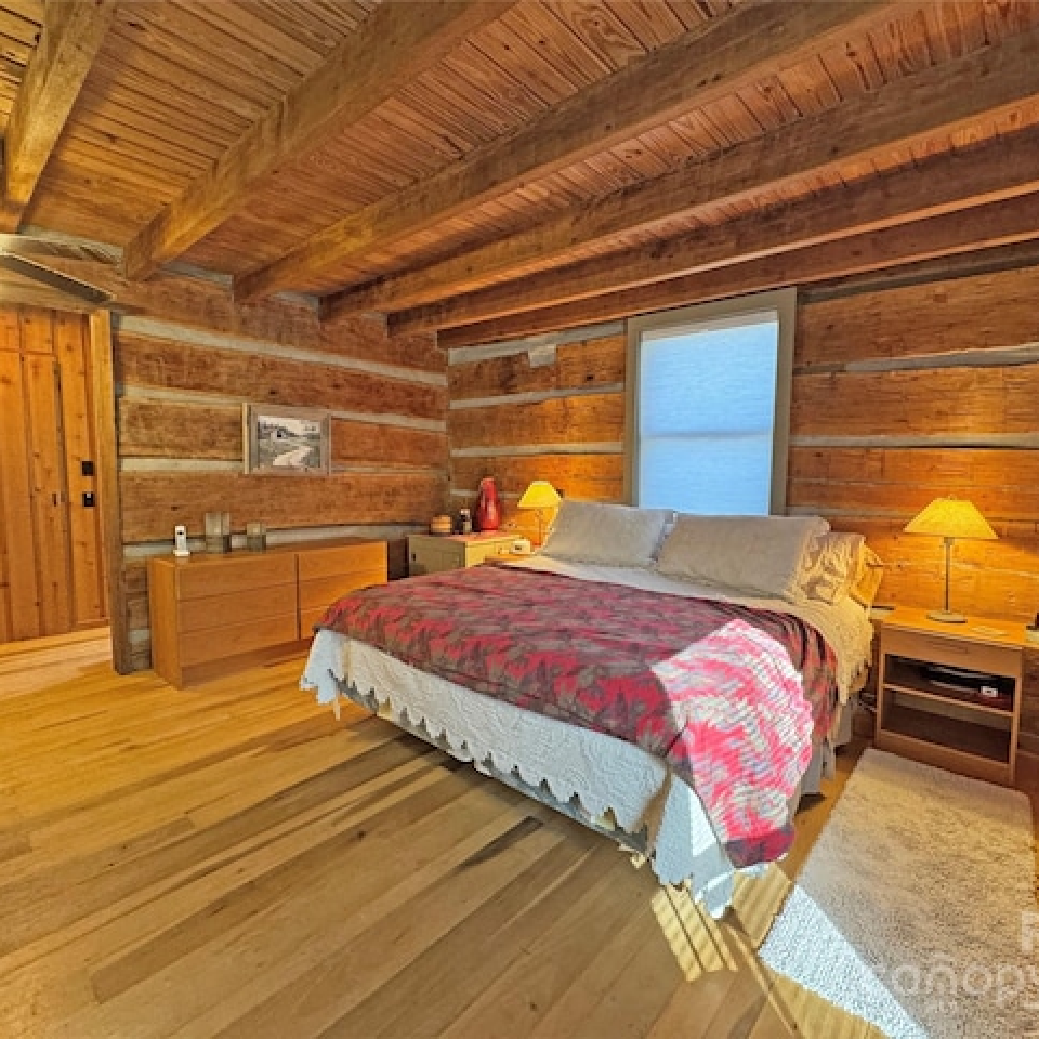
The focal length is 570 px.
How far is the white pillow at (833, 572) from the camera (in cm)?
269.9
